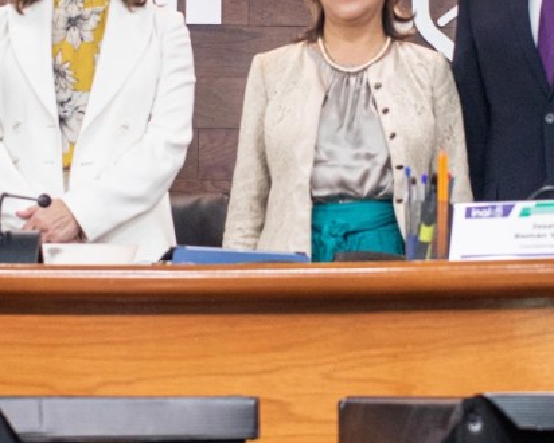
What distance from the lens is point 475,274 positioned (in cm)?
164

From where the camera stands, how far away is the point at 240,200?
3.03 metres

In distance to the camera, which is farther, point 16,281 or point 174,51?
point 174,51

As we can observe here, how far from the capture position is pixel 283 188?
293 cm

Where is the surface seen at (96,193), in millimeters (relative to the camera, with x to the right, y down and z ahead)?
(-351, -53, 2863)

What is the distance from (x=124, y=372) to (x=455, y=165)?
1421 mm

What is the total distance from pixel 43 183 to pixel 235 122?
1177 millimetres

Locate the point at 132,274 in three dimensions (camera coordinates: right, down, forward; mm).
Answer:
(-162, 59, 1659)

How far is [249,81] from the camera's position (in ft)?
9.91

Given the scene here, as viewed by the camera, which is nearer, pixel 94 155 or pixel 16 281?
pixel 16 281

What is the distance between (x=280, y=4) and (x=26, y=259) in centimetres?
225

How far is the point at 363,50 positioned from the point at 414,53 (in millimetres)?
106

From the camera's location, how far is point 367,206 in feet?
9.46

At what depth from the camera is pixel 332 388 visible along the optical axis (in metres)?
1.69

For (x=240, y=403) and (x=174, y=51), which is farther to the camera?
(x=174, y=51)

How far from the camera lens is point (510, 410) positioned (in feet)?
4.44

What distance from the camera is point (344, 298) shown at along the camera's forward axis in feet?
5.55

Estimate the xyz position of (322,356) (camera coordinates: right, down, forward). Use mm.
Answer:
(50, 152, 1700)

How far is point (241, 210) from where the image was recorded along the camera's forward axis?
302 centimetres

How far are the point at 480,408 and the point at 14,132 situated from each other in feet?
5.98

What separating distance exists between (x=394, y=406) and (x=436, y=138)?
5.17 feet
